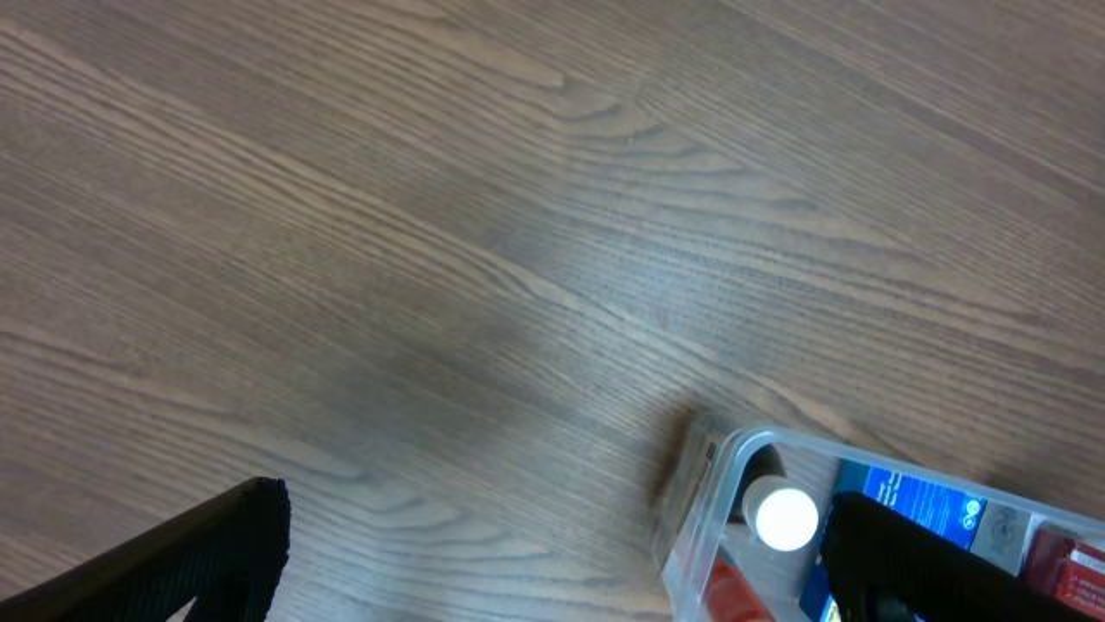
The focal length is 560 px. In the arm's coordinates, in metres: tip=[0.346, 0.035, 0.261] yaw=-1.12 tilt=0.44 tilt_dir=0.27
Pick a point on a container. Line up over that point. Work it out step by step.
Container: pixel (684, 555)
Spot straight below the gripper: (519, 355)
Error right in the image ~ 0.084 m
Error up in the image ~ -0.096 m
Image right, in the arm's axes = (cos(yaw), sin(yaw)) = (cos(-1.12), sin(-1.12)) = (0.436, -0.900)
Image up, in the arm's axes = (-sin(yaw), cos(yaw)) = (0.900, 0.436)
Move = error right * image right + error up * image up = 0.084 * (0.436, -0.900) + (-0.096) * (0.900, 0.436) = (-0.050, -0.117) m
Target = tip + move = (0.346, 0.035) + (-0.050, -0.117) = (0.296, -0.082) m
Distance to move = sqrt((-0.050)**2 + (-0.117)**2) = 0.127 m
Already lined up (within 0.02 m)? 0.127 >= 0.02, so no
